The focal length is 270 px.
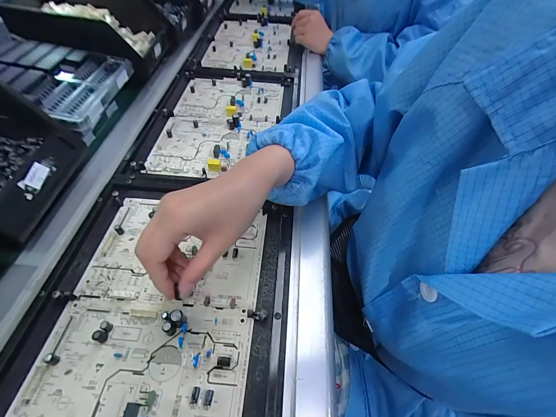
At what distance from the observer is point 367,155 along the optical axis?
369 mm

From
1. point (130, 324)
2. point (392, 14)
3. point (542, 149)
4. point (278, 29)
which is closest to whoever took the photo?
point (542, 149)

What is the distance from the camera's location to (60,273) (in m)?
0.31

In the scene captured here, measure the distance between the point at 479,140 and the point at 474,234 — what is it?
0.07 m

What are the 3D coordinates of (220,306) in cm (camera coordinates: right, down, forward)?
(-6.2, 10.7, 29.6)

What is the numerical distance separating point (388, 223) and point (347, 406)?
1.002 ft

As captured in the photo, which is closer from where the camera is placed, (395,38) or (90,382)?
(90,382)

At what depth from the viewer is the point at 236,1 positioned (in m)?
0.86

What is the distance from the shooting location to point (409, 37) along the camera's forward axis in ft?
1.91

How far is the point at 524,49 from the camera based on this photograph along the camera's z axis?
17.6 cm

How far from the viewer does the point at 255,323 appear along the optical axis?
28.8 cm

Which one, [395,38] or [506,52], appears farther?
[395,38]

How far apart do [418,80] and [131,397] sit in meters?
0.39

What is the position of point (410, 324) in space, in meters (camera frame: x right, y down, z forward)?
(0.124, 0.108, 0.255)

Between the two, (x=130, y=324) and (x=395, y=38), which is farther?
(x=395, y=38)

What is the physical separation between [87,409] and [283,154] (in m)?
0.29

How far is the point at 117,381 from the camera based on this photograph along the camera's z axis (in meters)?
0.25

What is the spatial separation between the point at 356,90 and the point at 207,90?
0.34 metres

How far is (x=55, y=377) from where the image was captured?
9.95 inches

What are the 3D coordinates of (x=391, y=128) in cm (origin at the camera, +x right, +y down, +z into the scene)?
(11.7, -8.2, 28.2)

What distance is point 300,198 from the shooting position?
308mm

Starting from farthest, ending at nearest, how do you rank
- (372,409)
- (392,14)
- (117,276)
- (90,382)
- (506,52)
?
1. (392,14)
2. (372,409)
3. (117,276)
4. (90,382)
5. (506,52)

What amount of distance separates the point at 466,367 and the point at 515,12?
25.3 cm
